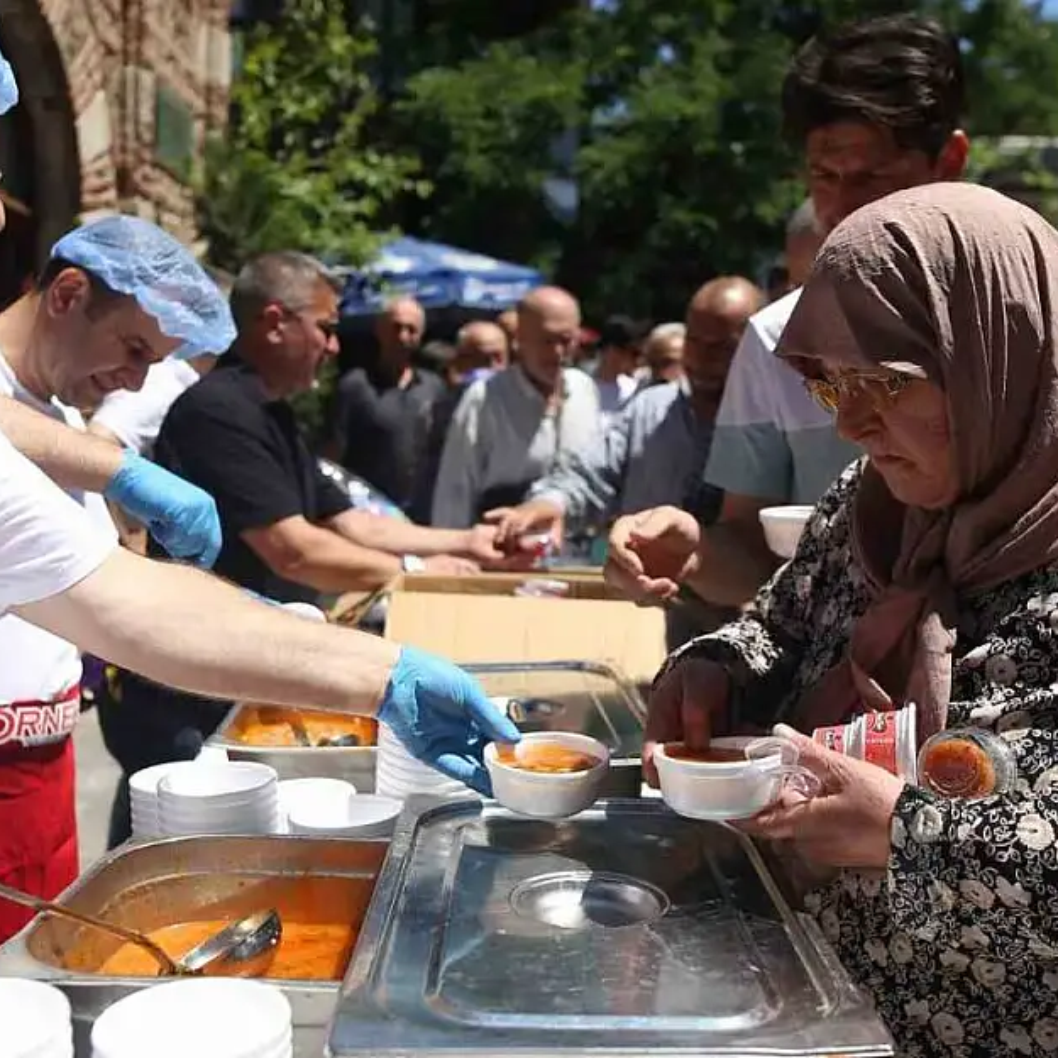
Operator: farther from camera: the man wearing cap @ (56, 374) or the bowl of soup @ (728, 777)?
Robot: the man wearing cap
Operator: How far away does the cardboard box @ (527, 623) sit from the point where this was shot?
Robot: 2.27 m
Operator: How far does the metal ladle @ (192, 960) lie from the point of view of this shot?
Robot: 1.26 m
